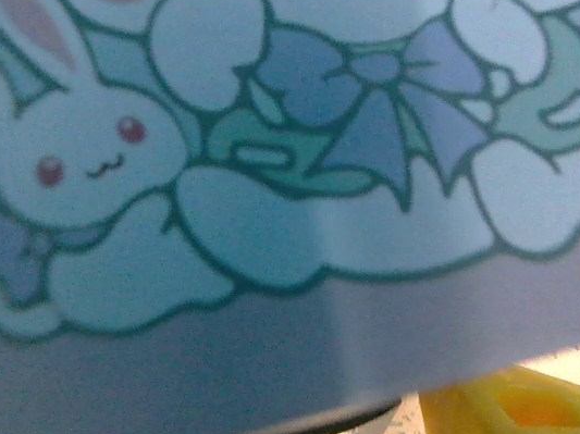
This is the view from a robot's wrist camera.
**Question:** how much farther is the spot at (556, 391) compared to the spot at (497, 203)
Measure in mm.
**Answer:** 31 millimeters

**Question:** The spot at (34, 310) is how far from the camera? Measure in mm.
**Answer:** 31 millimeters

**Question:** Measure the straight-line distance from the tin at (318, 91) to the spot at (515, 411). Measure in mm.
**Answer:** 66 millimeters

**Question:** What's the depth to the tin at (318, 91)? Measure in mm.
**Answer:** 36 millimeters

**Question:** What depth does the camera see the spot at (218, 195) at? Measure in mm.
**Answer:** 34 millimeters

